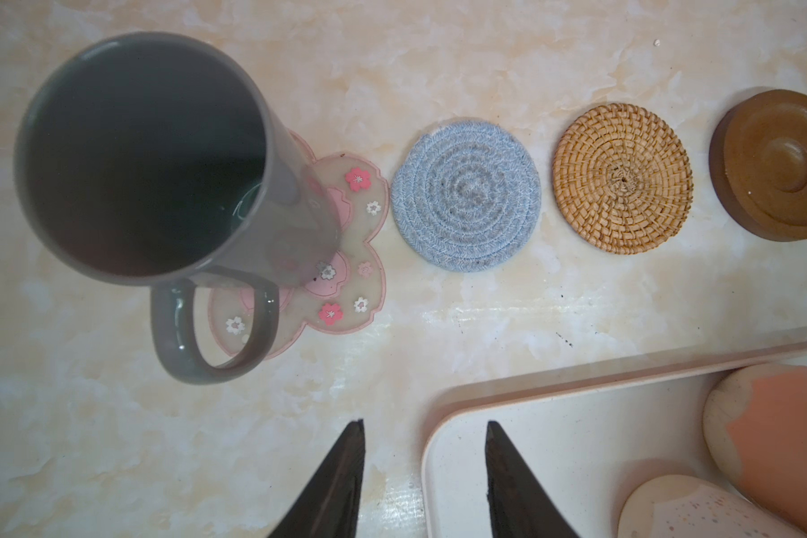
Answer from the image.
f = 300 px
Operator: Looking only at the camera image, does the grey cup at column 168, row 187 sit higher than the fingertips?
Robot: Yes.
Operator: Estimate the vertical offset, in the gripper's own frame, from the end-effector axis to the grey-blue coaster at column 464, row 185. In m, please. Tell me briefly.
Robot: Shift 0.037 metres up.
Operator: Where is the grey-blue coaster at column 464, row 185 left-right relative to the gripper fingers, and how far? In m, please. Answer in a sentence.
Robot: The side-to-side move that centers the gripper on the grey-blue coaster at column 464, row 185 is 0.028 metres to the right.
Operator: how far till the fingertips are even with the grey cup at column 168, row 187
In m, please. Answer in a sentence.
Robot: Projected onto the approach axis, the distance from the fingertips to the grey cup at column 168, row 187 comes to 0.087 metres.
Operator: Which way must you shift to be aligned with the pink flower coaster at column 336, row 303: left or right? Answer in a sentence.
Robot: In this image, the pink flower coaster at column 336, row 303 sits on the gripper's left.
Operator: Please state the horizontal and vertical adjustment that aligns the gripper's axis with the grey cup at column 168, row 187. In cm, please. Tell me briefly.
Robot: Shift 12.8 centimetres to the left and 5.2 centimetres up.
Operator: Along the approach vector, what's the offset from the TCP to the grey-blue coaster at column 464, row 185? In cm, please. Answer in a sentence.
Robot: To be level with the grey-blue coaster at column 464, row 185, the gripper must still advance 15.5 centimetres.
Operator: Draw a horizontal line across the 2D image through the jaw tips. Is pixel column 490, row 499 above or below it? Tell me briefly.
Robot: In the 2D image, pixel column 490, row 499 is below the jaw tips.
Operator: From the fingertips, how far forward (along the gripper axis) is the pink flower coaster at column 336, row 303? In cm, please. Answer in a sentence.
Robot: The forward distance from the fingertips along the approach axis to the pink flower coaster at column 336, row 303 is 11.3 centimetres.
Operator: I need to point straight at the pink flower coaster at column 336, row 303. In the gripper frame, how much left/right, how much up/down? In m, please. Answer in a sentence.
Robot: Move the gripper 0.062 metres to the left and 0.029 metres down.
